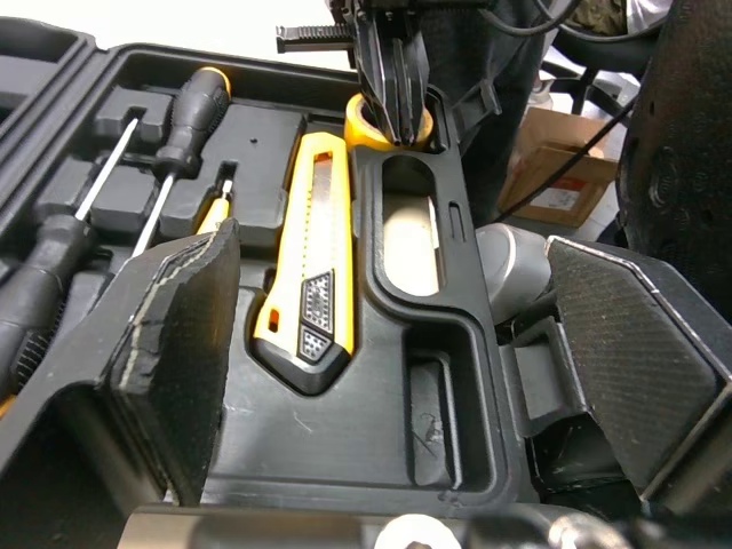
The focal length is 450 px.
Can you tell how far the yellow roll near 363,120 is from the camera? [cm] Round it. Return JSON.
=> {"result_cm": 24}
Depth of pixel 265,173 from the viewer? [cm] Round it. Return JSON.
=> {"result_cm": 21}
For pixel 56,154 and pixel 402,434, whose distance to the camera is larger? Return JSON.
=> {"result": "pixel 56,154"}
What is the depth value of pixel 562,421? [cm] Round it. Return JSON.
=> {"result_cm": 13}
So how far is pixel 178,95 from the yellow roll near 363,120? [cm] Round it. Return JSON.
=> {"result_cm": 10}
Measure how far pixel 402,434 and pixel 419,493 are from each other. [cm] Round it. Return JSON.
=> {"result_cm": 2}
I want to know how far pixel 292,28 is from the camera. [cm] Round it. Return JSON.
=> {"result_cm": 26}
